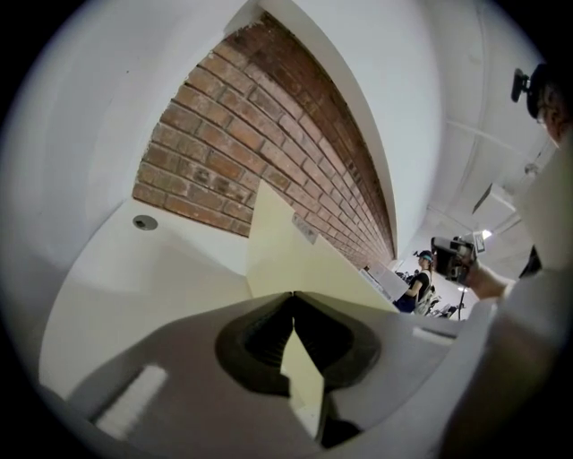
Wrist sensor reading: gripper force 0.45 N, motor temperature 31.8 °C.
From where this photo was taken, how far away is the surface at (396, 220)? Answer in inches. Use a full sentence.
The surface at (396, 220) lies at roughly 43.7 inches from the camera.
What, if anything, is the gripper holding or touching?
Apparently a thin, pale yellow object.
Measure how far the brick wall at (233, 134) and the surface at (177, 250) are from each other. Answer in inches. Use a full sentence.
Going straight from the brick wall at (233, 134) to the surface at (177, 250) covers 13.8 inches.
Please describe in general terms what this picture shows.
A fisheye view from a gripper shows a pale yellow, flat-sided object at its dark fingers above a white surface, with a brick wall behind and people at the right.
Please identify which of the surface at (172, 234) and the surface at (309, 181) is nearest the camera. Use a full sentence.
Of the surface at (172, 234) and the surface at (309, 181), the shallower in depth is the surface at (172, 234).
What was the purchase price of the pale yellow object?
The photo cannot show its price.
between the brick wall at (233, 134) and the surface at (289, 137) which is further from camera
Use a full sentence.
Between the brick wall at (233, 134) and the surface at (289, 137), the greater distance from the camera belongs to the surface at (289, 137).
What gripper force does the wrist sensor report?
The reported gripper force is 0.45 N.
